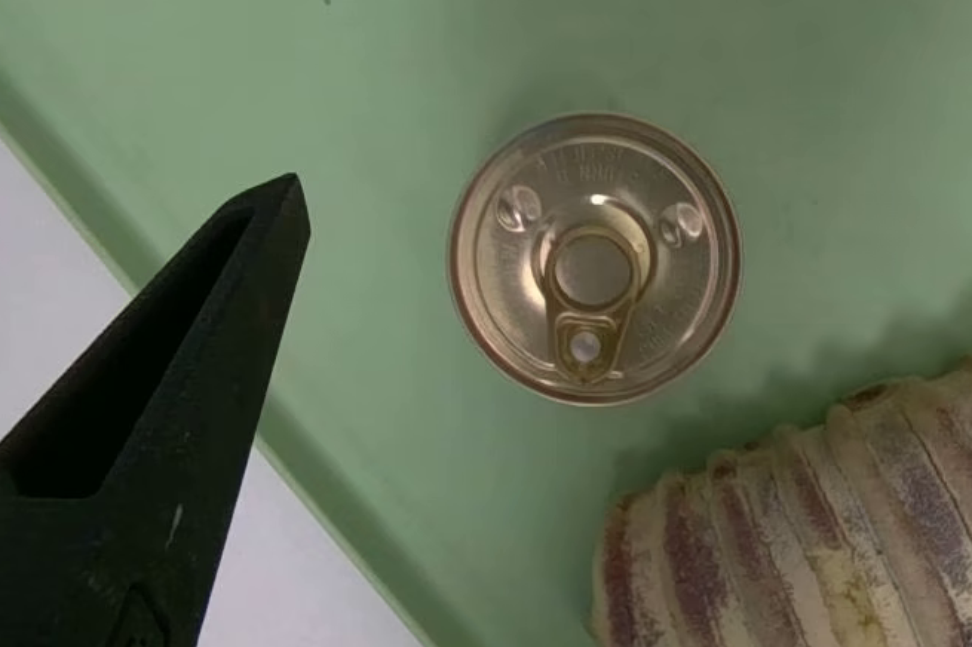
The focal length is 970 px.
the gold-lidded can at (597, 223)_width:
6.6 cm
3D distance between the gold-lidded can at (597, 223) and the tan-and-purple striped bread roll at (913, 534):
9.8 cm
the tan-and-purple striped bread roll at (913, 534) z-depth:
21.0 cm
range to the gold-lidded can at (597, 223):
21.9 cm
